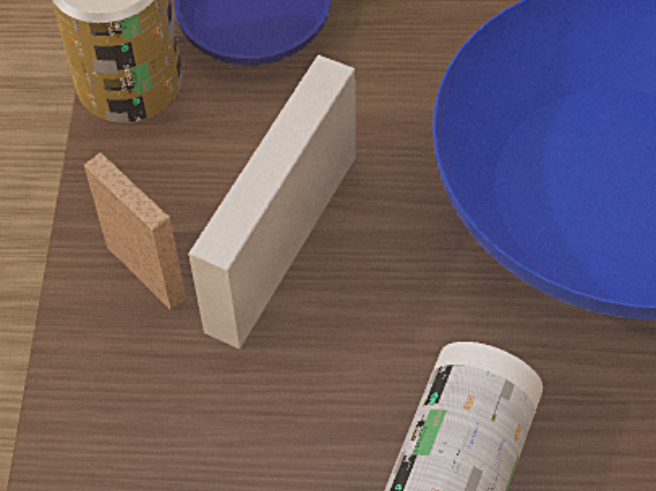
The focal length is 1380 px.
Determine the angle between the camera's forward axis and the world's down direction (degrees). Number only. 32
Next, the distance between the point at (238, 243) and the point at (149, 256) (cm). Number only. 7
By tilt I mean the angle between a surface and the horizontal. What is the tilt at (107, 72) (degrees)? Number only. 90
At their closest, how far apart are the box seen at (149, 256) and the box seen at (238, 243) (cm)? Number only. 2
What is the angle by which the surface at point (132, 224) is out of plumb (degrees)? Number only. 0
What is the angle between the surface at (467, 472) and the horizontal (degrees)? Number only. 19
